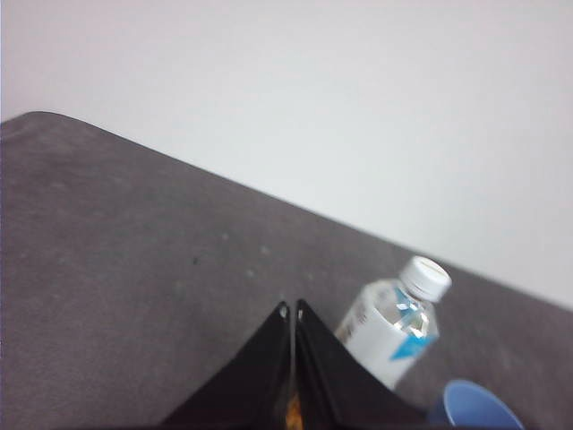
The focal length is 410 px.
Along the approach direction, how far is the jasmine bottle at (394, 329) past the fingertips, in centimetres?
about 13.9 cm
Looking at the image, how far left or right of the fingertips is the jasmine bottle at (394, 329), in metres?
right by 0.071 m
